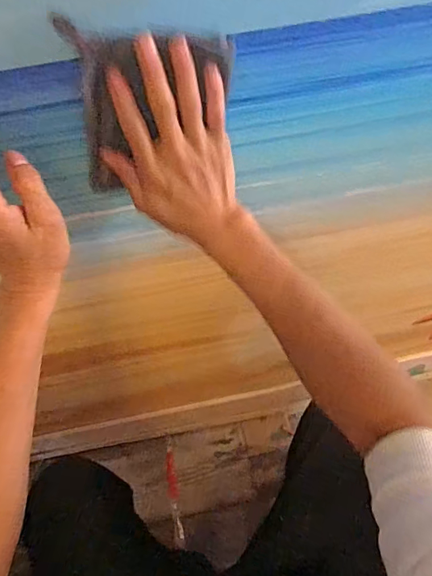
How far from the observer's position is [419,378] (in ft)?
3.440

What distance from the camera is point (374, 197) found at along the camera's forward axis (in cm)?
54.6

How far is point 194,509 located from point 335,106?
2.642 ft

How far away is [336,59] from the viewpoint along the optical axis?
40.5 cm

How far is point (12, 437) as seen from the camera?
372 mm

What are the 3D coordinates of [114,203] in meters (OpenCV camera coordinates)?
(-0.107, -0.090, 0.468)

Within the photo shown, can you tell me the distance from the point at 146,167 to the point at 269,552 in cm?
56.5

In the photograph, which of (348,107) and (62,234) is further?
(348,107)

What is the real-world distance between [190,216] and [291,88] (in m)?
0.153

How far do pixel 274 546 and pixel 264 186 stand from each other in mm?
510

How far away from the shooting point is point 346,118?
458mm

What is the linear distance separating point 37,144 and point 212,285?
1.012ft

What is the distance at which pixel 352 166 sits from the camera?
1.663 feet

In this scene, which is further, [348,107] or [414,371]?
[414,371]

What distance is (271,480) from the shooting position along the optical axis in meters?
0.930

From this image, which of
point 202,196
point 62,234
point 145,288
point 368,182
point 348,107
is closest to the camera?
point 62,234

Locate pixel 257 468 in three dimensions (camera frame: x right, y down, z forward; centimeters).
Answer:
(8.9, 38.9, 95.3)

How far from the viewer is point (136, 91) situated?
358 millimetres

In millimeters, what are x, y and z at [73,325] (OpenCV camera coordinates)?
(-212, 56, 659)

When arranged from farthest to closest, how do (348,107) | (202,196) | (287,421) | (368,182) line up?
(287,421) → (368,182) → (348,107) → (202,196)

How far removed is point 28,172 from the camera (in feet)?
1.124

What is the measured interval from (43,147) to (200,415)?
77.3 cm

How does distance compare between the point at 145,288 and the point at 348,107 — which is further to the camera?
the point at 145,288
